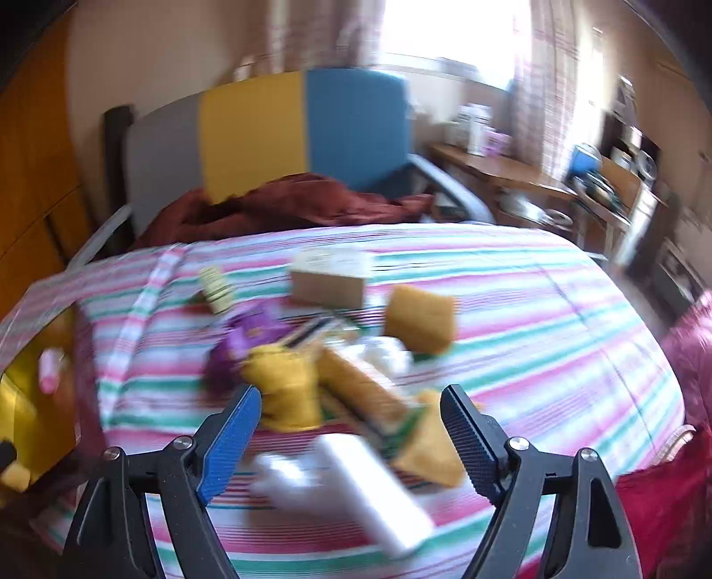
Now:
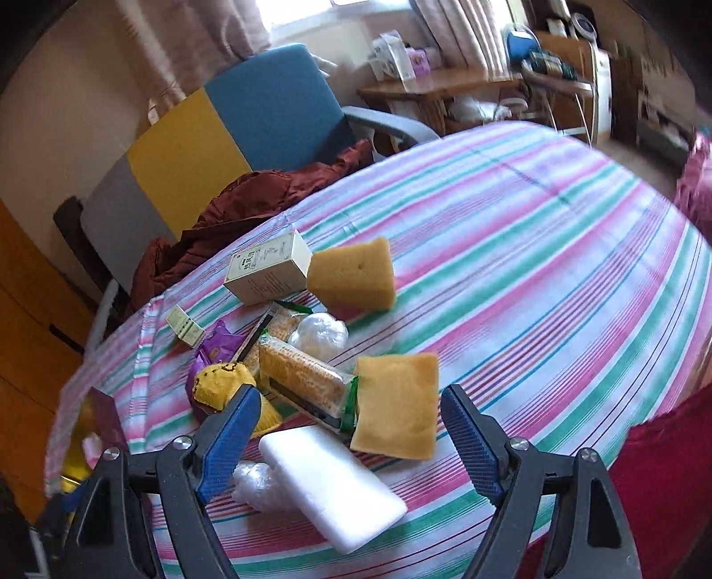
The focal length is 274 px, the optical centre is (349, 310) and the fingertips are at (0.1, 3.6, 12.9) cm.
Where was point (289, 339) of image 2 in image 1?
[352, 350]
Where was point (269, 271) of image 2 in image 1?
[339, 279]
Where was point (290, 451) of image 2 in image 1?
[350, 455]
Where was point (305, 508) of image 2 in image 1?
[357, 510]
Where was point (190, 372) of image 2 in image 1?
[222, 340]
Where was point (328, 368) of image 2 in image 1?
[394, 390]
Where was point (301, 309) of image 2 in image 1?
[357, 325]
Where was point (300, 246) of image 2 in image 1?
[372, 269]
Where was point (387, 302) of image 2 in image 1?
[439, 350]
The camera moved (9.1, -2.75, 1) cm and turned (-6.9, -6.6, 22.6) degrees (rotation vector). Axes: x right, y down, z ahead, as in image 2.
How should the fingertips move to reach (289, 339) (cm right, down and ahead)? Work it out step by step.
In image 1: (352, 350)
Lens distortion: small
Corrected for the turn = (352, 350) rotated by (6.9, 6.6, -22.6) degrees = (392, 307)
Parallax in x = 392 - 289 = 103 px
Pixels from centre = 392 - 349 = 43 px
Depth = (focal length · move right - pixels from centre · move ahead) / parallax = (274 · 9.1 - 43 · 1) / 103 = (2493.4 - 43) / 103 = 2450.4 / 103 = 23.8 cm
Right of the camera ≈ -5.4 cm
Down from the camera ≈ 2.5 cm
From the fingertips = (right, down, depth) - fingertips = (-5.4, 2.5, 23.8) - (0.1, 3.6, 12.9) = (-5.5, -1.1, 10.9) cm
Is that point where the fingertips would close? no
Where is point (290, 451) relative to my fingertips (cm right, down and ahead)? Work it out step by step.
In image 1: (350, 455)
Lens distortion: too large to triangulate
Depth ≈ 15.9 cm
Right of the camera ≈ -3.9 cm
Down from the camera ≈ 9.2 cm
From the fingertips = (right, down, depth) - fingertips = (-3.9, 9.2, 15.9) - (0.1, 3.6, 12.9) = (-4.0, 5.6, 3.0) cm
Is that point where the fingertips would close? no
